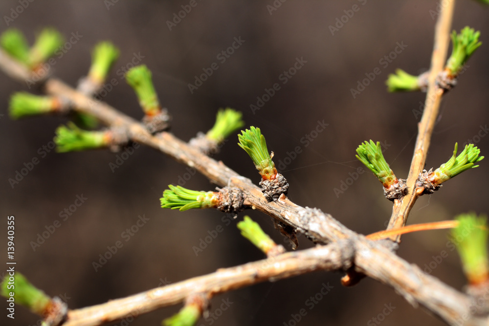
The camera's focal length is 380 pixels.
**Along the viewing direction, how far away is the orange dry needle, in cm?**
5.8 centimeters

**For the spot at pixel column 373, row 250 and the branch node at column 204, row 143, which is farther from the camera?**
The branch node at column 204, row 143

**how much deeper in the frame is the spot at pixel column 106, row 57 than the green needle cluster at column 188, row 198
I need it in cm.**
2.6 centimeters

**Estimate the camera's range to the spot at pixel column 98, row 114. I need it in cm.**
8.7 centimeters

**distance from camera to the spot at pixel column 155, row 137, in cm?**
8.2 centimeters

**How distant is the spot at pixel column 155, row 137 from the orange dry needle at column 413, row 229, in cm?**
5.4 centimeters

